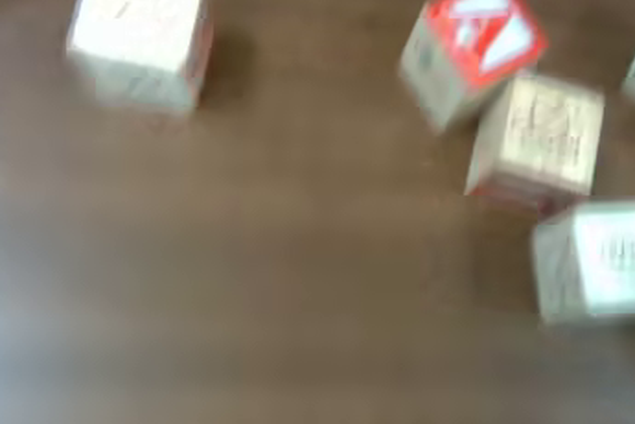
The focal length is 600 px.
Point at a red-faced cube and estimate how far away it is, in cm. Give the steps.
Location: (477, 39)
Endpoints: (407, 85), (528, 11)
Span in pixels = √((528 - 407)² + (85 - 11)²) = 142 px
True span ≈ 4.5 cm
Distance from the camera = focal length · true span / span in pixels = 600 · 4.5 / 142 = 19.0 cm
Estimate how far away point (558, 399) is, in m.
0.197
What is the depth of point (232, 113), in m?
0.198
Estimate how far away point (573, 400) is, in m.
0.198
